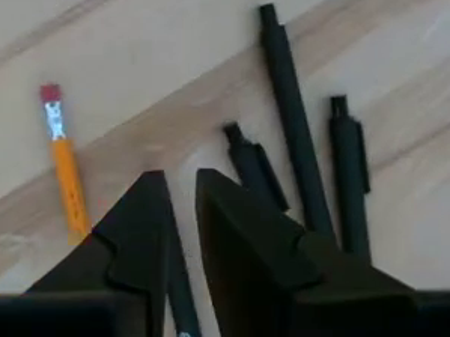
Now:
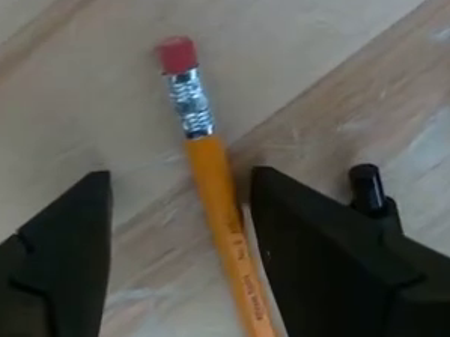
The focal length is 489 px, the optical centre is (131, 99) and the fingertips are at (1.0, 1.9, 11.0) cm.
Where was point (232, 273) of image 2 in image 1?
[70, 227]
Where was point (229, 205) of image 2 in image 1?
[72, 184]
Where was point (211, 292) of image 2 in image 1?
[59, 240]
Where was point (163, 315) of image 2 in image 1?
[31, 254]
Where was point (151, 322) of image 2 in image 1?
[24, 258]
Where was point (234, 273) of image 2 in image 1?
[70, 227]
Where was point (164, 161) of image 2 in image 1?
[40, 155]
